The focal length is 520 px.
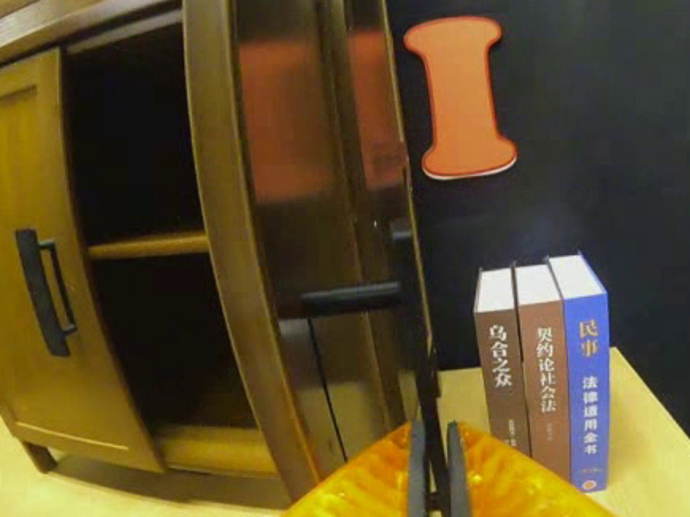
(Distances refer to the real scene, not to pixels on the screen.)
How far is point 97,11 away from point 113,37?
35 millimetres

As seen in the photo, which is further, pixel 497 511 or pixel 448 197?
pixel 448 197

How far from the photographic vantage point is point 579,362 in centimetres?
43.5

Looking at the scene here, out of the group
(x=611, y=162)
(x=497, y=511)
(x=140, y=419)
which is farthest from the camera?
(x=611, y=162)

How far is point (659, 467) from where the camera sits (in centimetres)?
46.9

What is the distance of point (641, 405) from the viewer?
2.023 feet

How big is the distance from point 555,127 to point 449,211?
0.861 ft

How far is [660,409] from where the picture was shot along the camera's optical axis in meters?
0.59

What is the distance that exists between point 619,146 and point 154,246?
0.79 meters

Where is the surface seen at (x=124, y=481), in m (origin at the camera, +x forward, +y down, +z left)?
(0.648, 0.389, 0.339)

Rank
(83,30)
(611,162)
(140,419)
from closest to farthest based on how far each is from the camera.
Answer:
(83,30), (140,419), (611,162)

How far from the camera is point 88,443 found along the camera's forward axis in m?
0.56

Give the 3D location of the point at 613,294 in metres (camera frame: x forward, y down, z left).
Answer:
(0.869, 0.091, -0.504)

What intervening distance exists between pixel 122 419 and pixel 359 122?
0.46 meters

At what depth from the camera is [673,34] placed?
28.01 inches

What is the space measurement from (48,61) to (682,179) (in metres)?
1.00

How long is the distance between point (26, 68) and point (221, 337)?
66.7cm

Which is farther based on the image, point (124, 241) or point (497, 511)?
point (124, 241)

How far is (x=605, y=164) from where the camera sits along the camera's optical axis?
81.5 centimetres

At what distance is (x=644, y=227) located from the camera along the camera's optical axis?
823 mm

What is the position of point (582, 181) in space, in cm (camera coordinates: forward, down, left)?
(83.4, -15.0, -42.9)

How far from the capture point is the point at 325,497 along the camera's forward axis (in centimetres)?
10.8
